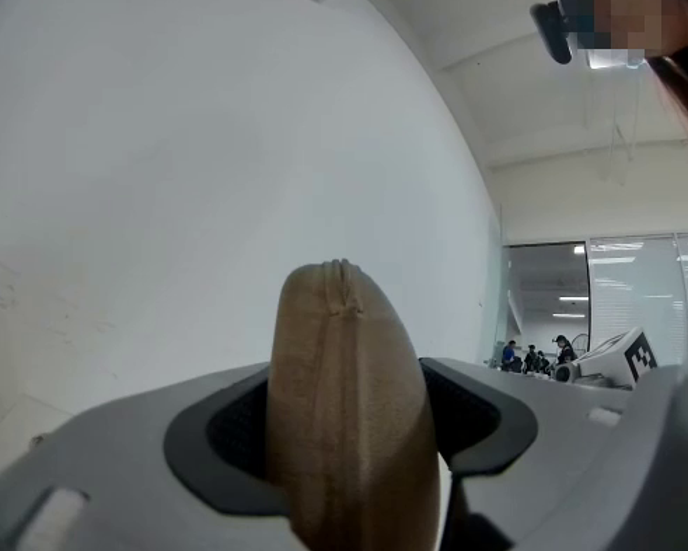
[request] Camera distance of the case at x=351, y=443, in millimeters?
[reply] Maybe 58 mm.
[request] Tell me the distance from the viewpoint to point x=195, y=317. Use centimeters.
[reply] 32.1 cm from the camera.
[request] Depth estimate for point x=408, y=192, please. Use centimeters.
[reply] It's about 72.7 cm away.
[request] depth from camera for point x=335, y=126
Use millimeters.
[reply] Looks like 506 mm.
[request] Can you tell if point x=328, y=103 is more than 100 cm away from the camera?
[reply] no
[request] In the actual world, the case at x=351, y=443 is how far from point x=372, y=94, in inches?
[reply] Just about 34.8 in.
